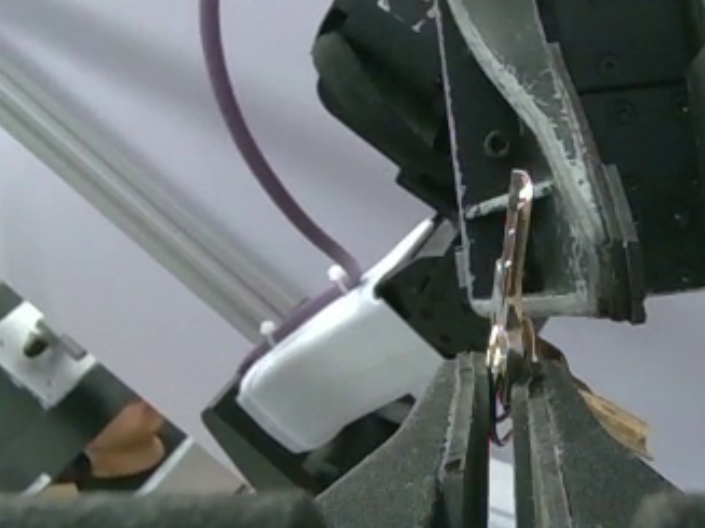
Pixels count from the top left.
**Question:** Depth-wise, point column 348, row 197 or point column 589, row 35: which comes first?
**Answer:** Point column 589, row 35.

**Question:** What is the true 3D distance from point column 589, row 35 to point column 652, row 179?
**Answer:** Approx. 3.8 centimetres.

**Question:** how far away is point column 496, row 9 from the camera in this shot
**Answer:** Approx. 19.3 centimetres.

